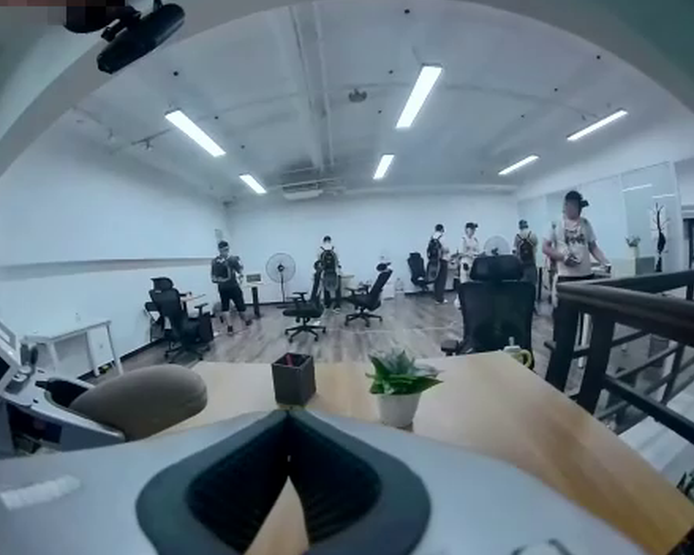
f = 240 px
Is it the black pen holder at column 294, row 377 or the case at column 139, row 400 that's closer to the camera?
the case
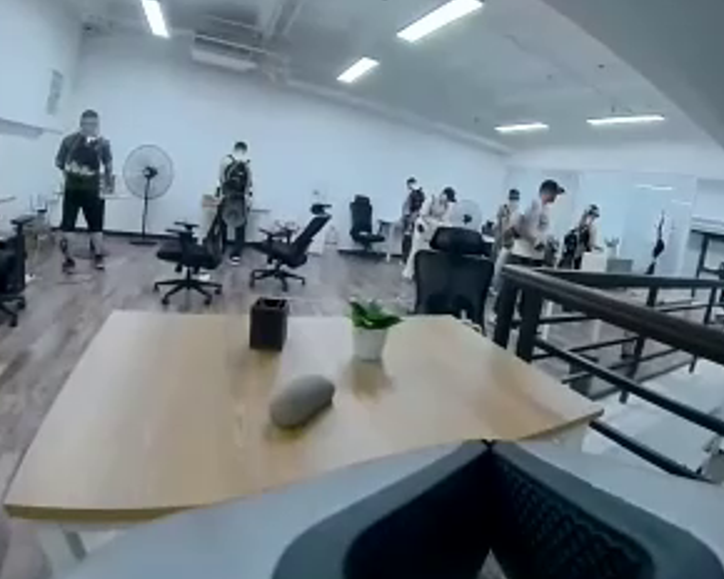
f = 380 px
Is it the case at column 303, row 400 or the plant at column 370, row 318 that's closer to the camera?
the case
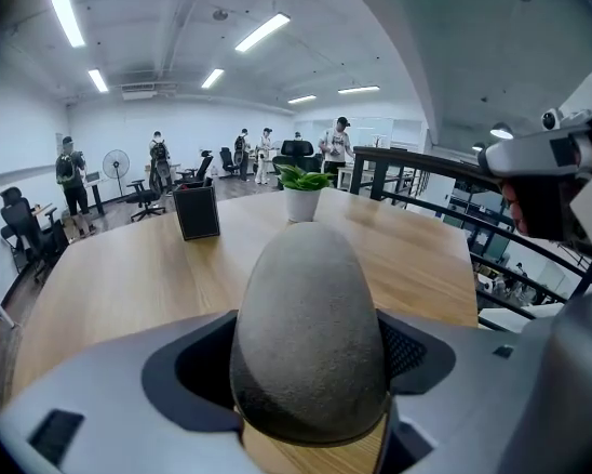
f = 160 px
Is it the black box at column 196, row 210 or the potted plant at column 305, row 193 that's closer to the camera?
the black box
